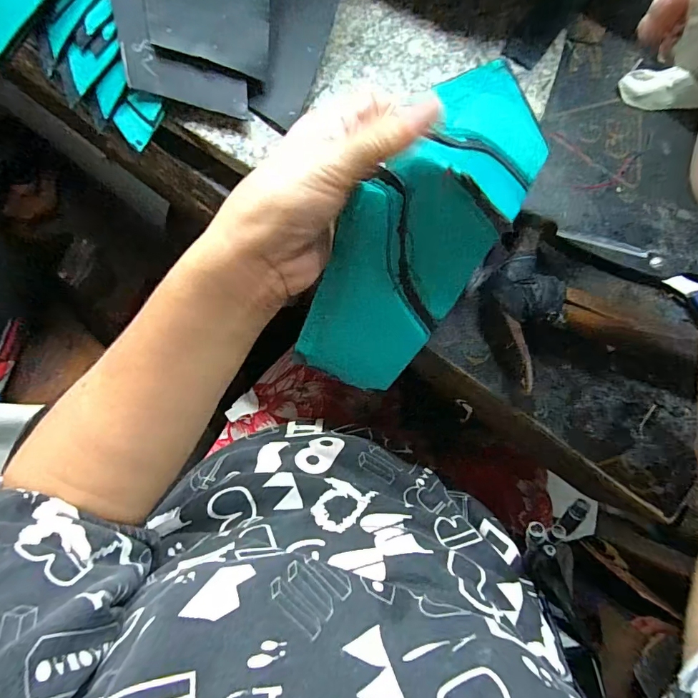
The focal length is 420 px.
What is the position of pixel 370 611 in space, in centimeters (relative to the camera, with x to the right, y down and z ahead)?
(1.1, 14.0, 22.6)

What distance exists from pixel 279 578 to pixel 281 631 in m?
0.025

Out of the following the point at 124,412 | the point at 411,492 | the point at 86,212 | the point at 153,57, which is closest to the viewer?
the point at 124,412

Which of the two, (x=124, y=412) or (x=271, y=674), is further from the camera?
(x=124, y=412)

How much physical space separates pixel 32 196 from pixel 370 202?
1139mm

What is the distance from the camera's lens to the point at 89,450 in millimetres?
232

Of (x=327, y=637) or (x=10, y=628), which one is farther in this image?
(x=327, y=637)

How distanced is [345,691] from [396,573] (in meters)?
0.086

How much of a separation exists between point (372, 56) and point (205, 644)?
35.7 cm

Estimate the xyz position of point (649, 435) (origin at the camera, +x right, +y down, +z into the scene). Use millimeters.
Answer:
(208, 60, 295)

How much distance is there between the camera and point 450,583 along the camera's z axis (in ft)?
0.908

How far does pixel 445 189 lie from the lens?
0.674ft

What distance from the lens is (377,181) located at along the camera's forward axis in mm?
220

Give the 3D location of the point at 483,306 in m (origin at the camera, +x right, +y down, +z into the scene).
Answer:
(0.095, -0.030, 0.299)

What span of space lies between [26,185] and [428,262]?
117.6 centimetres

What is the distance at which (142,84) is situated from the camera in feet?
0.858

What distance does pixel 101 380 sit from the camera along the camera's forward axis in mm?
232

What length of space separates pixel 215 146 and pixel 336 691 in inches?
12.17

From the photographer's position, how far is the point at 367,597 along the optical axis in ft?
0.755

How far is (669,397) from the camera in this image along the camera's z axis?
0.296 metres

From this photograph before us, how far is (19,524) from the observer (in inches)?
8.26

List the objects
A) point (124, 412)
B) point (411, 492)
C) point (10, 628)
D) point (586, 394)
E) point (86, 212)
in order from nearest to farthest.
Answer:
1. point (10, 628)
2. point (124, 412)
3. point (586, 394)
4. point (411, 492)
5. point (86, 212)
